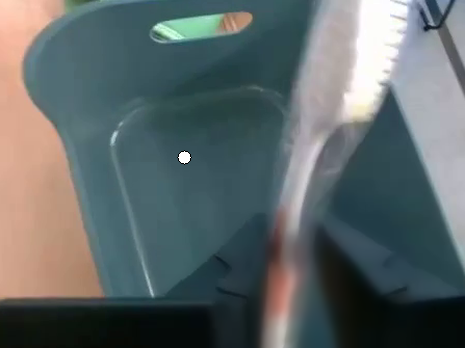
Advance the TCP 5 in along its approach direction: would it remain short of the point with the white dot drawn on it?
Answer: No
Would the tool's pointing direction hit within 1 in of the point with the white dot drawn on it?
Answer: No
